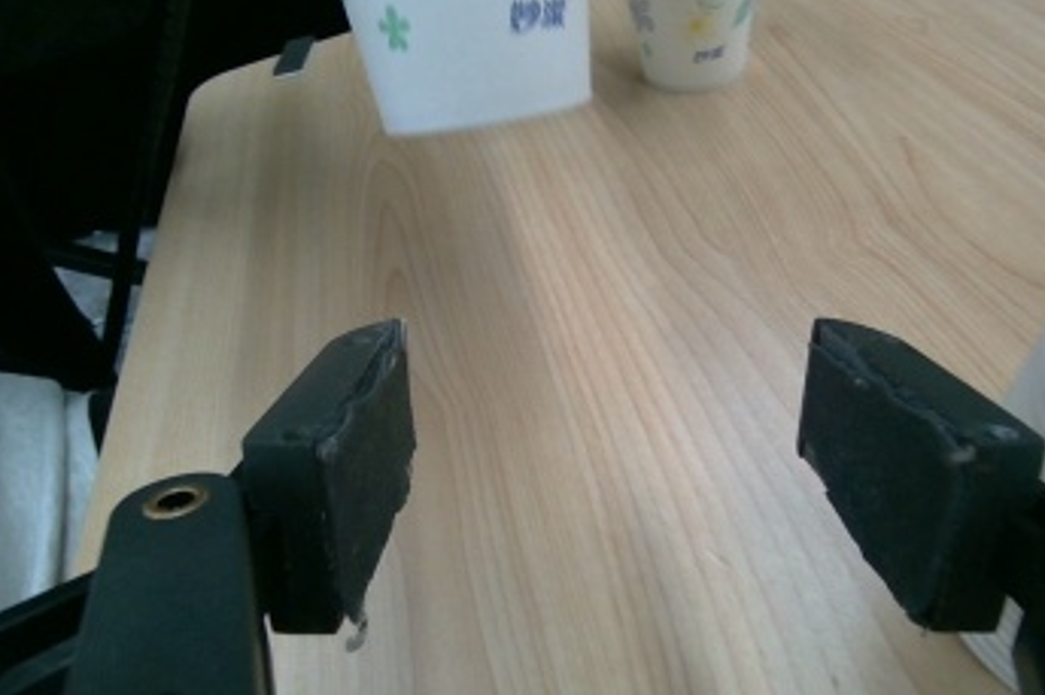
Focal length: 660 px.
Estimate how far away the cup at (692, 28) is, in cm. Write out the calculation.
Real size ≈ 5.3 cm
Endpoints: (636, 28), (748, 28)
Apparent size = 748 − 636 = 112 px
Distance from the camera = focal length × real size ÷ apparent size = 660 × 5.3 ÷ 112 = 31.2 cm
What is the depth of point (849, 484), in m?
0.086
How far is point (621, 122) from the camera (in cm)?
32.8
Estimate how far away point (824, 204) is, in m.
0.265
